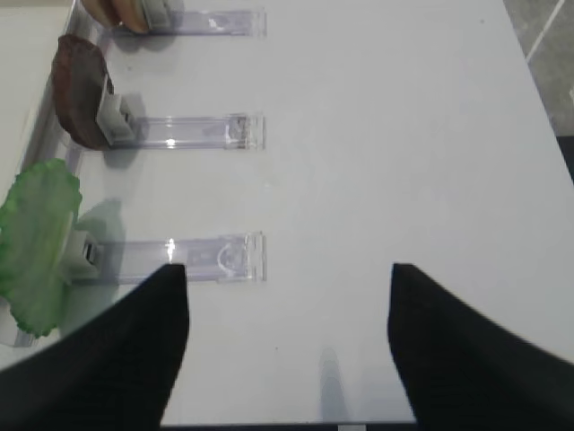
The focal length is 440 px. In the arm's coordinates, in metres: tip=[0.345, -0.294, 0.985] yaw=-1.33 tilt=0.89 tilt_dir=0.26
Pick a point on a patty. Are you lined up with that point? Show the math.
Patty: pixel (78, 91)
Where the gripper would land if lowered straight down: (291, 385)
Gap right in the picture ≈ -0.162 m
Gap up in the picture ≈ 0.198 m
Picture right, in the arm's axes = (cos(yaw), sin(yaw)) = (cos(-1.33), sin(-1.33)) = (0.238, -0.971)
Picture up, in the arm's axes = (-sin(yaw), cos(yaw)) = (0.971, 0.238)
Move = gap right × picture right + gap up × picture up = -0.162 × (0.238, -0.971) + 0.198 × (0.971, 0.238) = (0.154, 0.204) m
New position = tip + move = (0.345, -0.294) + (0.154, 0.204) = (0.499, -0.090) m
Distance to move = √(0.154² + 0.204²) = 0.256 m
Lined up (within 0.02 m)? 0.256 ≥ 0.02, so no
